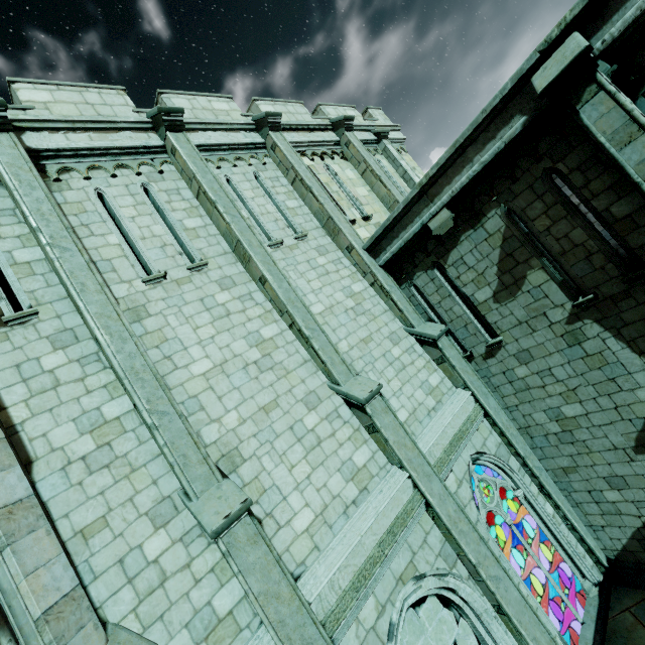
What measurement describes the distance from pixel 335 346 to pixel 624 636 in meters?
8.52

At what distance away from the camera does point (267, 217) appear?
9.00 metres

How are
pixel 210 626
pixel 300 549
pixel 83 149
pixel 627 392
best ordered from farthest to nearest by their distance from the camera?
1. pixel 83 149
2. pixel 627 392
3. pixel 300 549
4. pixel 210 626

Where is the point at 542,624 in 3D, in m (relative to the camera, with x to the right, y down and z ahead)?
(4.22, 5.78, 6.18)

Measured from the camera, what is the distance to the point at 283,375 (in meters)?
6.77

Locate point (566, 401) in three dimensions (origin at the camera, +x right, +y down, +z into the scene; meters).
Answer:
(5.62, 1.82, 7.41)

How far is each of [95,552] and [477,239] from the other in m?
8.89

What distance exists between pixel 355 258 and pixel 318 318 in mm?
2549

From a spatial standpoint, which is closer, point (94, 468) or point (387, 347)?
point (94, 468)

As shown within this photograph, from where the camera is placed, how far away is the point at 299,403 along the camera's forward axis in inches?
260

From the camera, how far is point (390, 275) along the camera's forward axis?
9.51 m

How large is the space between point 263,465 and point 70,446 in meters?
2.91

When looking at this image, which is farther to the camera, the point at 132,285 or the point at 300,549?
the point at 132,285

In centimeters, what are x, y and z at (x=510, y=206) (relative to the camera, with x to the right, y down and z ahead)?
(397, -246, 681)

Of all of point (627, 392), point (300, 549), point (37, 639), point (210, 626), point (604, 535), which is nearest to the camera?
point (37, 639)

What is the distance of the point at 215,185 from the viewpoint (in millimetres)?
7855

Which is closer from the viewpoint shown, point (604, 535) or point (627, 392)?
point (627, 392)

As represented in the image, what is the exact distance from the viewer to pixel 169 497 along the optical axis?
489 centimetres

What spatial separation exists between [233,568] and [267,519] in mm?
974

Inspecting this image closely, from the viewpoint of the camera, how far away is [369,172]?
478 inches

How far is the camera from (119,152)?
7492 mm

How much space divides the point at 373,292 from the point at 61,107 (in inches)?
339

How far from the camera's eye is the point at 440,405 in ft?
26.9
